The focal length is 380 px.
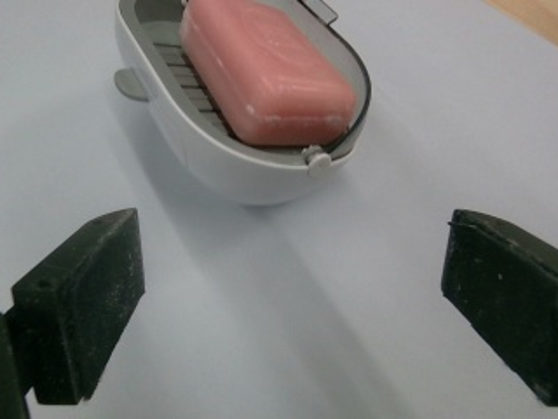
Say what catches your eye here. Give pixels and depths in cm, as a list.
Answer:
- pink soap bar (264, 70): 14.0 cm
- dish (234, 157): 13.6 cm

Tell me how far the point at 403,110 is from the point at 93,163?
0.174 m

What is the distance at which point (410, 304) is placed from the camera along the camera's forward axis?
160 mm

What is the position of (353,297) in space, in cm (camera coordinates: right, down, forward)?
(3.1, 3.7, 16.2)

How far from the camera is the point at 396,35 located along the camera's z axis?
254mm

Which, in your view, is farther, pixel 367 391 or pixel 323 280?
pixel 323 280

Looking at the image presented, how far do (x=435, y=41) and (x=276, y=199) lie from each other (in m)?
0.174

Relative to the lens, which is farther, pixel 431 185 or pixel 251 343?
pixel 431 185

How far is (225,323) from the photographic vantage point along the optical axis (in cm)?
15.5

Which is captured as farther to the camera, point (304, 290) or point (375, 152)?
point (375, 152)

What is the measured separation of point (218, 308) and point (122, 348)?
0.041m

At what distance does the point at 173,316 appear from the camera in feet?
0.513

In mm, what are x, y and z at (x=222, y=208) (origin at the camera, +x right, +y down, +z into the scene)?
(-28, 0, 184)

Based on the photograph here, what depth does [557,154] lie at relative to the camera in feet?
0.662

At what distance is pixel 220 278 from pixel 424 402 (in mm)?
92

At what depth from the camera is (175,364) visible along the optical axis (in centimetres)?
14.7

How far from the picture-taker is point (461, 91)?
0.741 ft

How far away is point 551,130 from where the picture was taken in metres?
0.210
